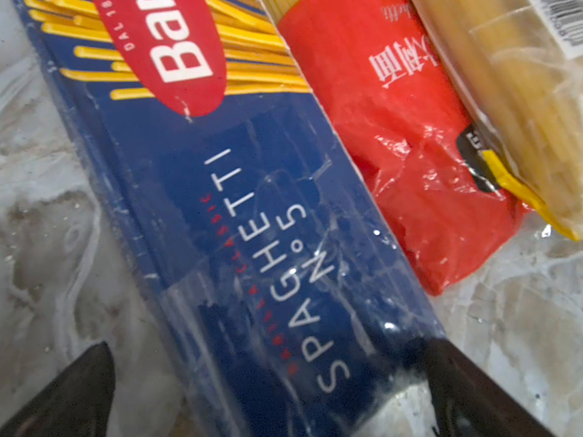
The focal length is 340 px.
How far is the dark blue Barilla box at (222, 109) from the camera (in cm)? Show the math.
True size: about 7.0 cm
Opposite edges: (89, 177), (298, 72)
Size in pixels = sqrt((298 - 89)^2 + (177 - 72)^2) = 234 px
Depth = focal length * true size / size in pixels = 340 * 7.0 / 234 = 10.2 cm
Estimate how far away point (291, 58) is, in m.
0.114
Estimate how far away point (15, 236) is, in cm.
12.0
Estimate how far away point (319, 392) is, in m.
0.088
